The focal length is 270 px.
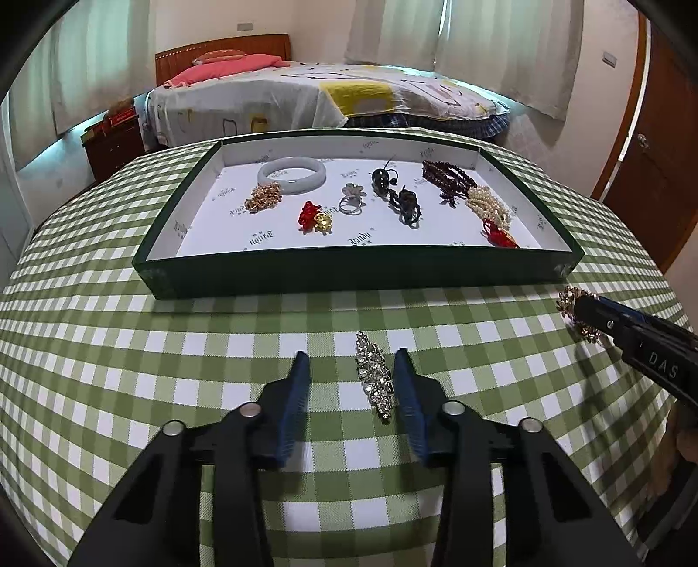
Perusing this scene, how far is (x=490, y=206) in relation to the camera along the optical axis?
0.22 m

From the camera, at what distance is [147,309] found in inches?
5.43

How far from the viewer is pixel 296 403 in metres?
0.09

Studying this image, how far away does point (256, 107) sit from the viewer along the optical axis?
53.6 cm

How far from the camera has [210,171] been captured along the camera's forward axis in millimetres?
229

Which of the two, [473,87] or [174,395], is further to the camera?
[473,87]

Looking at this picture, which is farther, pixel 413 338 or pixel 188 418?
pixel 413 338

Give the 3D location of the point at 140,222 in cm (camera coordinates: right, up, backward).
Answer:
(-21.2, 7.0, -19.8)

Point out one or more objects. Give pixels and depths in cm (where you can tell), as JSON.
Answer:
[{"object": "white bangle", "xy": [291, 175]}, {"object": "slim rhinestone clip", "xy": [373, 375], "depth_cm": 12.3}, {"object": "bed", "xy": [306, 96], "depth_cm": 43.3}, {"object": "shallow green tray", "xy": [349, 271], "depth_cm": 14.5}, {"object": "brooch", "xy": [566, 301], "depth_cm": 16.5}]

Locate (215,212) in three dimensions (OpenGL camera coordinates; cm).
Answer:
(-12.0, 7.0, -20.5)

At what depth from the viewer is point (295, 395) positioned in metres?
0.09

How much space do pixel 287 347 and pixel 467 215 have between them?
19.7 centimetres

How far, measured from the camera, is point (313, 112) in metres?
0.45

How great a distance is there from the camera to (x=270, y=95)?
486mm

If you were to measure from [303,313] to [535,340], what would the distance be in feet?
0.49

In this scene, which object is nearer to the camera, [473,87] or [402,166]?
[402,166]

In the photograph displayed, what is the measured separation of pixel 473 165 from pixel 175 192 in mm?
343

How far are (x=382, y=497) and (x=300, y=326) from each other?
9.7 centimetres
